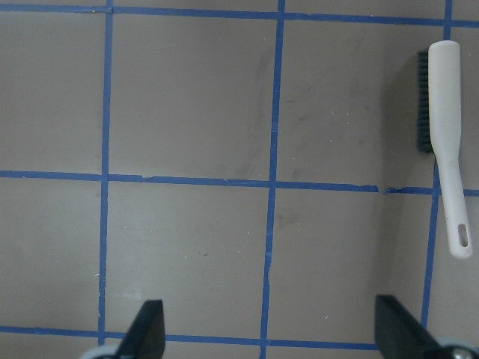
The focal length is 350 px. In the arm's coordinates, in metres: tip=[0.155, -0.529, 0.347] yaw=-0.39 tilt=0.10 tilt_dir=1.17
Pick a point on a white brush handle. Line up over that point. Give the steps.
White brush handle: pixel (444, 59)
Where the gripper would land: (251, 219)
Gap right in the picture ≈ 0.250 m
Gap up in the picture ≈ 0.207 m
Picture right, in the arm's axes = (cos(yaw), sin(yaw)) = (cos(-0.39), sin(-0.39)) = (0.925, -0.380)
Picture up, in the arm's axes = (-sin(yaw), cos(yaw)) = (0.380, 0.925)
Move = gap right * picture right + gap up * picture up = 0.250 * (0.925, -0.380) + 0.207 * (0.380, 0.925) = (0.310, 0.096) m
Goal = tip + move = (0.155, -0.529) + (0.310, 0.096) = (0.465, -0.433) m
Distance to move = sqrt(0.310^2 + 0.096^2) = 0.325 m
Lined up before the move (within 0.02 m)? 0.325 >= 0.02, so no
